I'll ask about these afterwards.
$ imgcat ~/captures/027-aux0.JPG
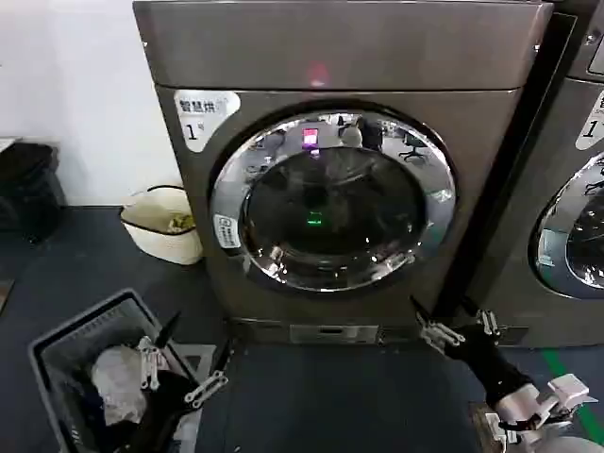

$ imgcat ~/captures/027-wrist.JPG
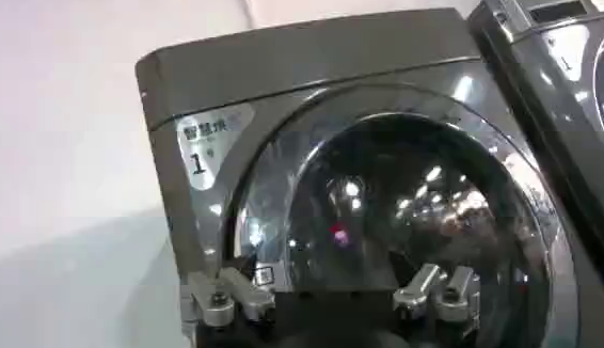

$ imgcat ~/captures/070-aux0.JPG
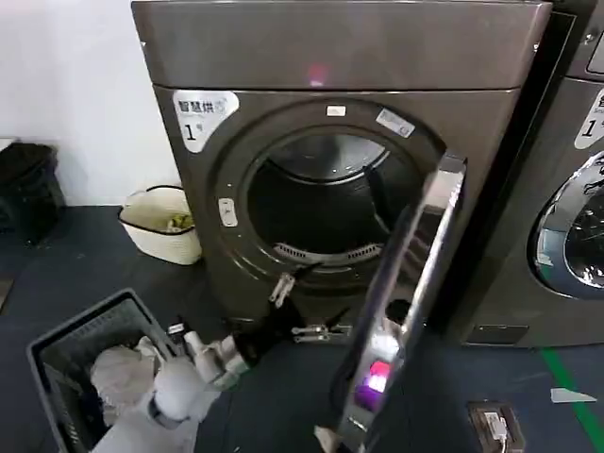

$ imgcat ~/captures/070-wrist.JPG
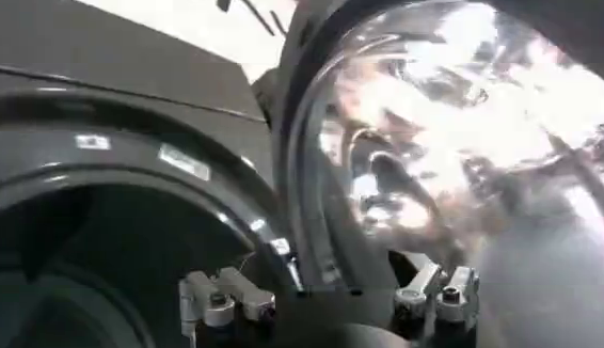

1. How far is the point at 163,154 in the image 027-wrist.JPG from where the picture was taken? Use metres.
0.53 meters
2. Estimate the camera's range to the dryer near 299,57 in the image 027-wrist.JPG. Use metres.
0.62 meters
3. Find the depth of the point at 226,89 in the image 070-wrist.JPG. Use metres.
0.62 meters
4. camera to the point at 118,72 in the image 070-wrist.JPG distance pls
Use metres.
0.45 meters
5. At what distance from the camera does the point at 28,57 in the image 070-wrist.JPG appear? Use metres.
0.36 meters
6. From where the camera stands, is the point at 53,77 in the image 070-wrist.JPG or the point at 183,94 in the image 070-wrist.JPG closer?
the point at 53,77 in the image 070-wrist.JPG
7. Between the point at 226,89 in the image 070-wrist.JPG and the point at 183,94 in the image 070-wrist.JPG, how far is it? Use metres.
0.10 meters
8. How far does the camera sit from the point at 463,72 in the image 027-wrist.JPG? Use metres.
0.69 meters
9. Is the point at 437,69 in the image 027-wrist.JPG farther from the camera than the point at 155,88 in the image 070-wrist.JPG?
yes
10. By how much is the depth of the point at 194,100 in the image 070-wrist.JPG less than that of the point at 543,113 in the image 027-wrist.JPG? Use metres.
0.16 meters
